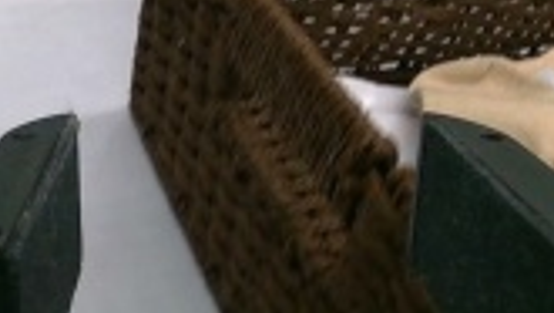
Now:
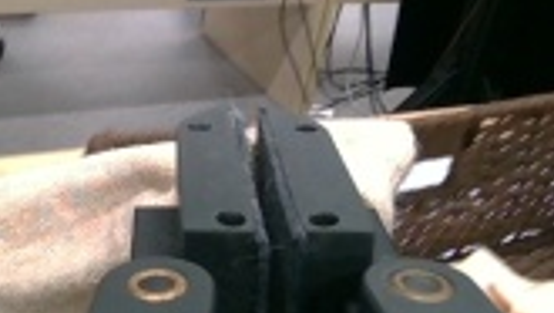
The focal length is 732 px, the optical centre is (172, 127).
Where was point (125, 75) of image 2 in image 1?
out of view
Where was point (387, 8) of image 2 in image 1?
out of view
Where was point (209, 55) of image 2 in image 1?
out of view
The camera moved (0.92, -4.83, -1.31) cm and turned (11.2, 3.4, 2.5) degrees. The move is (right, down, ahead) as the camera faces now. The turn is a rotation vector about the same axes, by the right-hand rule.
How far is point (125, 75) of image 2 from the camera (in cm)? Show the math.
In image 1: out of view, so can't triangulate
Depth: about 209.2 cm
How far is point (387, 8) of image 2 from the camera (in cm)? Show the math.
In image 1: out of view, so can't triangulate
Depth: about 197.7 cm
